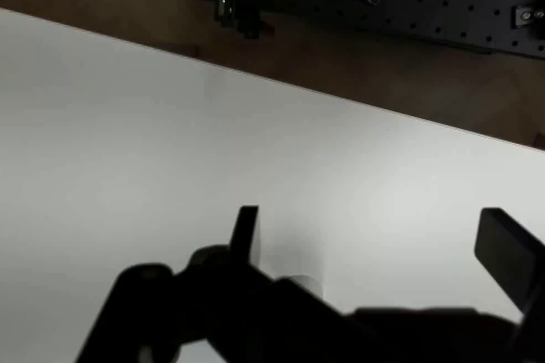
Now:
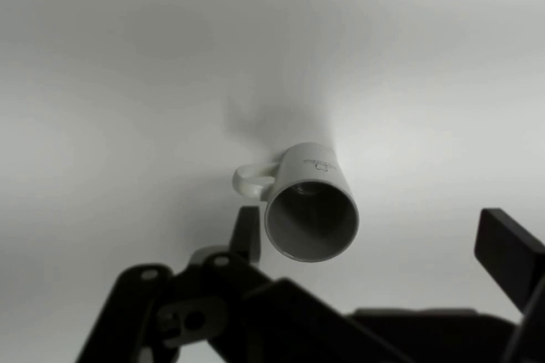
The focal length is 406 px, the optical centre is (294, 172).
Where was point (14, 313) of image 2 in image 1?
[77, 341]
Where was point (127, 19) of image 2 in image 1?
[206, 179]
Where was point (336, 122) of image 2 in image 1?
[325, 266]
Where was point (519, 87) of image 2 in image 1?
[452, 271]
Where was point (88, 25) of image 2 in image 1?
[182, 177]
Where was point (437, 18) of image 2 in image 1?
[400, 218]
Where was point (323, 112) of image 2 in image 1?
[318, 258]
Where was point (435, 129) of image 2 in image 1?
[392, 285]
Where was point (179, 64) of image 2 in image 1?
[231, 210]
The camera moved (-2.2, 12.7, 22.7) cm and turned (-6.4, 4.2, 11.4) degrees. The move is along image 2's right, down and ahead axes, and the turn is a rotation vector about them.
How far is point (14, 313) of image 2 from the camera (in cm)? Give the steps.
In image 1: (77, 341)
Lens distortion: small
Without the rotation = (77, 341) rotated by (6.4, -4.2, -11.4) degrees = (82, 337)
Shift in x = 82 - 14 = 68 px
Pixels from centre = 82 - 294 = -212 px
Depth = (focal length * move right - pixels from centre * move ahead) / shift = (406 * (-2.2) - (-212) * 22.7) / 68 = (-893.2 - (-4812.4)) / 68 = 3919.2 / 68 = 57.6 cm
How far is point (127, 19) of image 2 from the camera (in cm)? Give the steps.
In image 1: (206, 179)
Lens distortion: small
Without the rotation = (206, 179) rotated by (6.4, -4.2, -11.4) degrees = (173, 154)
Shift in y = 154 - 19 = 135 px
Pixels from centre = 154 - 172 = -18 px
Depth = (focal length * move down - pixels from centre * move ahead) / shift = (406 * 12.7 - (-18) * 22.7) / 135 = (5156.2 - (-408.6)) / 135 = 5564.8 / 135 = 41.2 cm
